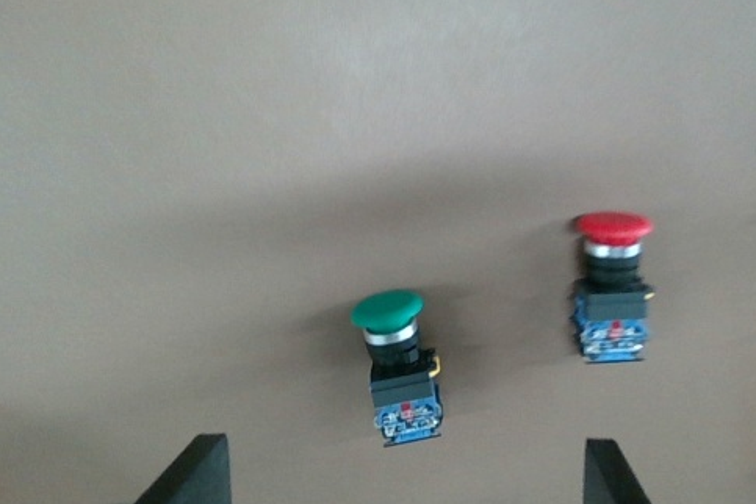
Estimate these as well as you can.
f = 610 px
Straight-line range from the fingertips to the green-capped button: 16.1 centimeters.
